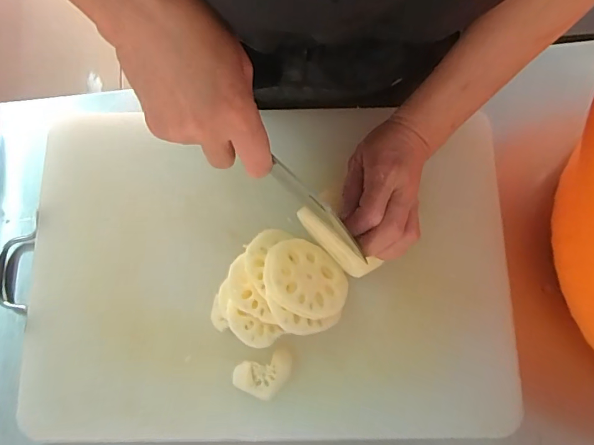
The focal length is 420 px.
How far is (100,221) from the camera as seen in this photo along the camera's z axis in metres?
0.424

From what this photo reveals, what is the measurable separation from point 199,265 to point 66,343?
142 millimetres

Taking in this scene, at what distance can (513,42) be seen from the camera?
305 millimetres

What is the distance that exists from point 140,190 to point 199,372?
190mm

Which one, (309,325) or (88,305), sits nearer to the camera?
(309,325)

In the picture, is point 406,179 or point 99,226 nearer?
point 406,179

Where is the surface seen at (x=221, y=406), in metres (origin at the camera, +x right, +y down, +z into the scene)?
(-0.068, 0.166, 0.378)

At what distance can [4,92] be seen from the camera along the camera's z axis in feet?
4.539

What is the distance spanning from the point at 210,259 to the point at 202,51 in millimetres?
229

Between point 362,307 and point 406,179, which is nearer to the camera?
point 406,179

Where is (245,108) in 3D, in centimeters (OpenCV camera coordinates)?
(-2.9, -6.4, 23.9)

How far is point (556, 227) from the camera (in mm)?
388

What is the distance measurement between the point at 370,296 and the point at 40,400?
320mm

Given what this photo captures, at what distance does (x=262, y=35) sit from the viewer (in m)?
0.252

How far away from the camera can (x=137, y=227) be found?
42.3 centimetres

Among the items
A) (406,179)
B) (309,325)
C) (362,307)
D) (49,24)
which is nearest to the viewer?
(406,179)

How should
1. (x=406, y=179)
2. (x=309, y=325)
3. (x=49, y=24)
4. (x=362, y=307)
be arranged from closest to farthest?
(x=406, y=179) → (x=309, y=325) → (x=362, y=307) → (x=49, y=24)

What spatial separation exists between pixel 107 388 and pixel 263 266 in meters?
0.182

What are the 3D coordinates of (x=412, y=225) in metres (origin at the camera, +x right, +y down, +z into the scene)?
(0.086, 0.002, 0.311)

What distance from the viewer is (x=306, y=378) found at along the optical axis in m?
0.386

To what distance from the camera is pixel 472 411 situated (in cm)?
37.4

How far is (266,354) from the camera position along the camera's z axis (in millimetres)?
385
